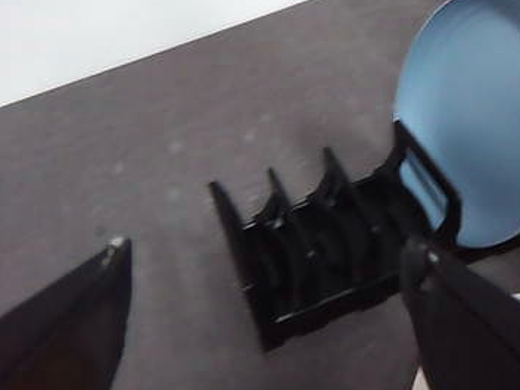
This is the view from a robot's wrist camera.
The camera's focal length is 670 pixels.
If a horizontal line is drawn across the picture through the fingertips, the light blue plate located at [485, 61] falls above it.
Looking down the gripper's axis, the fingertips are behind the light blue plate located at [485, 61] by 40.8 cm.
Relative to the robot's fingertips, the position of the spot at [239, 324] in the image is lower.
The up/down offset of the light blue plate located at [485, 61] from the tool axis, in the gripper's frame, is 6.9 cm down.
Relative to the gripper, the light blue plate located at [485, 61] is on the right.
